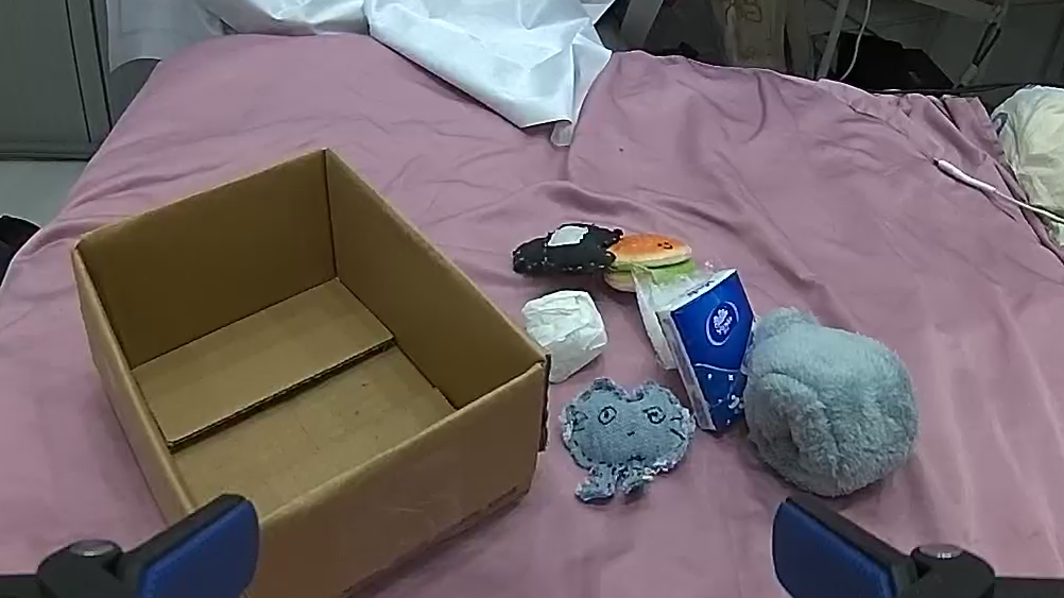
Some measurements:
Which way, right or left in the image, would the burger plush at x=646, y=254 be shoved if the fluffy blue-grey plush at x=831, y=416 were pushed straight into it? left
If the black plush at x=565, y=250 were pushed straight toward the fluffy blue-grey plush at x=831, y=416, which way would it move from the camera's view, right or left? right
